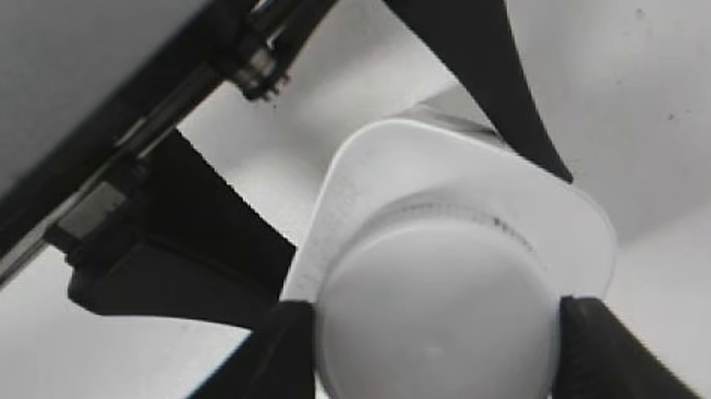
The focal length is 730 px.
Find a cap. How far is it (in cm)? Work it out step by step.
Position in the image: (434, 347)
Edges: (317, 327), (557, 327)
Apparent size = 557 - 317 = 240 px
Actual size ~ 3.8 cm
Distance = focal length * actual size / apparent size = 730 * 3.8 / 240 = 11.6 cm
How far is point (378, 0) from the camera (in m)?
0.22
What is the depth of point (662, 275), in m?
0.23
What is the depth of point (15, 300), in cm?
24.6
